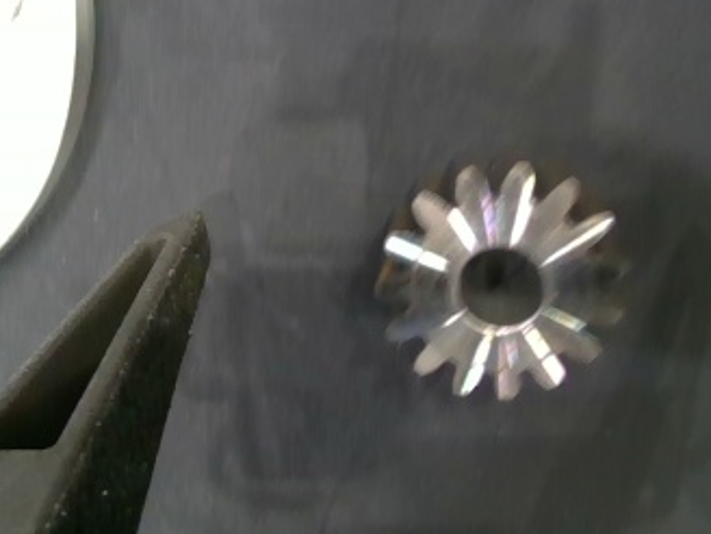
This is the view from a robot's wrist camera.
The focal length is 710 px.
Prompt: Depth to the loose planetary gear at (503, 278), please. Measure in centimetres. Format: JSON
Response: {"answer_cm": 12.1}

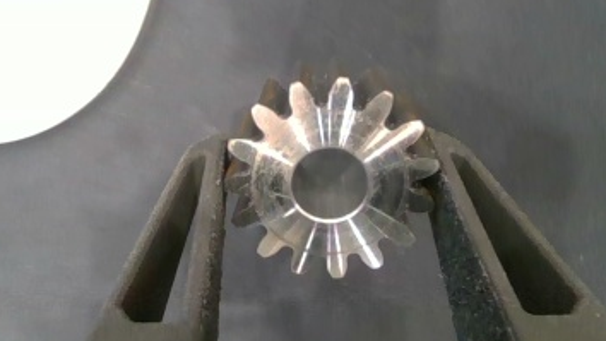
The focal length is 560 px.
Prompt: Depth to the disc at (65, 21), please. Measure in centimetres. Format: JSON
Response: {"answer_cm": 16.2}

